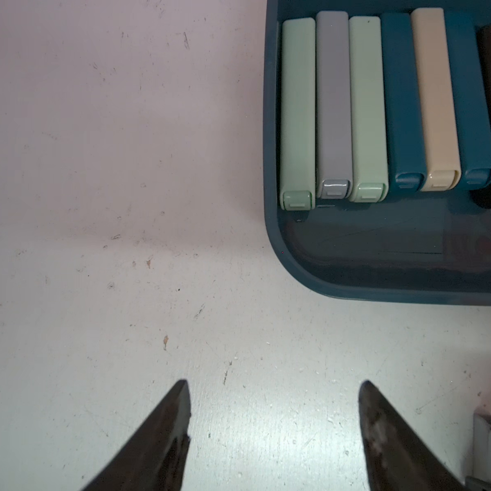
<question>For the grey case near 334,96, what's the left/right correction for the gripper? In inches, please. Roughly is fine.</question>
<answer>2 inches right.</answer>
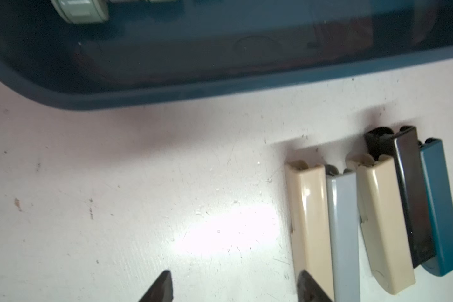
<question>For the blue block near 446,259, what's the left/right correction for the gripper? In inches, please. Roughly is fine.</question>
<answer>9 inches right.</answer>
